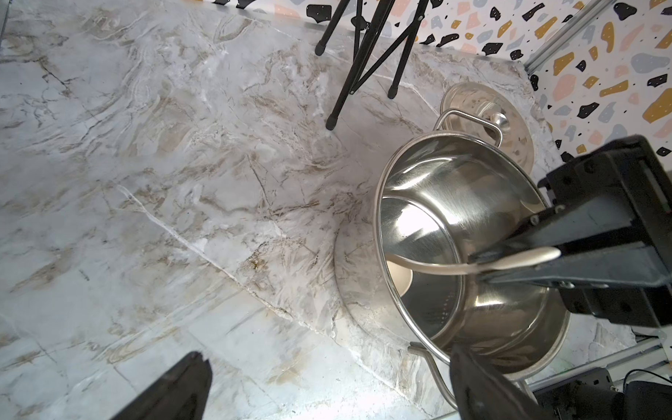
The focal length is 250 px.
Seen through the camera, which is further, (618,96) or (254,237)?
(618,96)

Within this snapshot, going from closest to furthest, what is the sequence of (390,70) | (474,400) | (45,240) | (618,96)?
(474,400), (45,240), (390,70), (618,96)

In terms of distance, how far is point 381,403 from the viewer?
343 millimetres

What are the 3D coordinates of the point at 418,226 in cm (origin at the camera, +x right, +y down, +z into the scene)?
(15.3, 3.0, 46.1)

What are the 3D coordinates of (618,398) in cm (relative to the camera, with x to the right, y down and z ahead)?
(45.1, 28.1, 39.0)

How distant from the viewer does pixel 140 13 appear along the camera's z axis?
0.43 metres

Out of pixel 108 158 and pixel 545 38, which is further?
pixel 545 38

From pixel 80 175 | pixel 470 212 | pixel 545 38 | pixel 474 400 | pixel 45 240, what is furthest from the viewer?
pixel 545 38

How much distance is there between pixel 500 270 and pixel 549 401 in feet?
1.52

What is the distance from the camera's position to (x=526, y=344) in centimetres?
28.3

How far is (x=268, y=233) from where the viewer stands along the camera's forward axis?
372 millimetres

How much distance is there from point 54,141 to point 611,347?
3.349 ft

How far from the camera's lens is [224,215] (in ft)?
1.19

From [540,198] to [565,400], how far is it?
0.36 metres

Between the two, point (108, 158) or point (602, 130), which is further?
point (602, 130)

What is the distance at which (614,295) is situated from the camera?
0.16 m

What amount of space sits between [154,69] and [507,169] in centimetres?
55.3

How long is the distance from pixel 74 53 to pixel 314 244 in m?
0.45

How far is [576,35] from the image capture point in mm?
695

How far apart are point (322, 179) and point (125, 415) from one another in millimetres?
385

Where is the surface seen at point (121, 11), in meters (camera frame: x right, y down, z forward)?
(-0.356, -0.308, 0.418)

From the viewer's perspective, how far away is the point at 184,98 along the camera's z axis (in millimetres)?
402

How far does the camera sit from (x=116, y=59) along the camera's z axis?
38.8 cm
